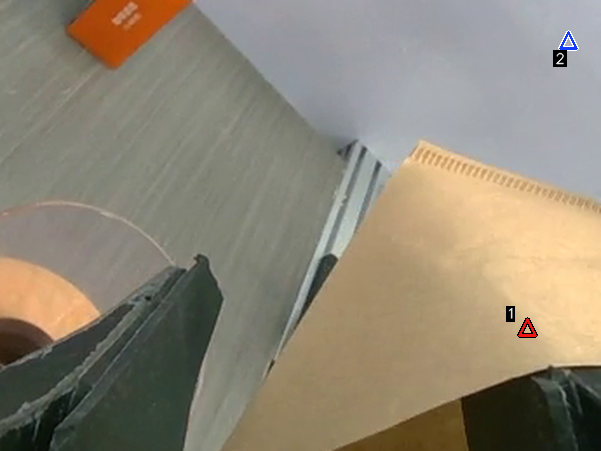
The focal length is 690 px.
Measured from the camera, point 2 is 74 centimetres away.
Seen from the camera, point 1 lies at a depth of 10 centimetres.
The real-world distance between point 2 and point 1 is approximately 73 centimetres.
